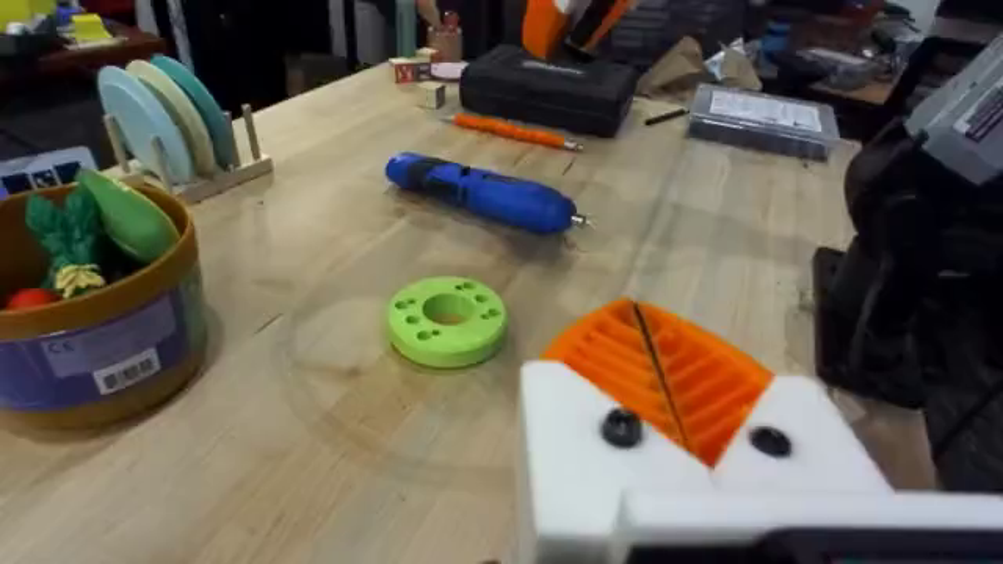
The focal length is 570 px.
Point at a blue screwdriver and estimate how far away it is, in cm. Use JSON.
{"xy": [478, 193], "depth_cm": 55.1}
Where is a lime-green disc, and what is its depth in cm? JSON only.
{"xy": [447, 320], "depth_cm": 43.3}
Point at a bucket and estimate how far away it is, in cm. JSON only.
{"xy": [110, 336], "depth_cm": 29.9}
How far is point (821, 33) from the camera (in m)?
1.614
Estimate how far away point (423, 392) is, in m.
0.379
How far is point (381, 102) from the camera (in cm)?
83.1
